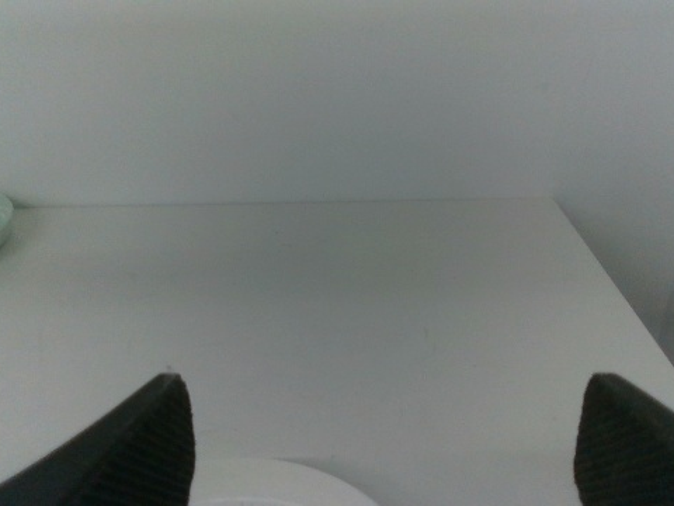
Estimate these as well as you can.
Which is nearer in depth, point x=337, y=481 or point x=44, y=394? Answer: point x=337, y=481
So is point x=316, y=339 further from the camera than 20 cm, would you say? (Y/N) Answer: Y
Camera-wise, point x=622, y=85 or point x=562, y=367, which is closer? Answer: point x=562, y=367
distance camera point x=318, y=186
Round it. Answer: about 64 cm
